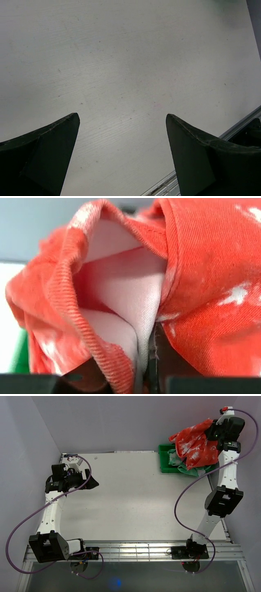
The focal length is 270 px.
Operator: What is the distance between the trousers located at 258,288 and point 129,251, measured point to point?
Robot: Roughly 2.8 in in a straight line.
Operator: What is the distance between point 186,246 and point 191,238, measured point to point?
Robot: Roughly 0.2 in in a straight line.
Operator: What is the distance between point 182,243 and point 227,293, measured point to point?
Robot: Roughly 1.5 in in a straight line.
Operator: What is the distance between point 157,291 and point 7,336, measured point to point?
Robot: Roughly 18.9 in in a straight line.
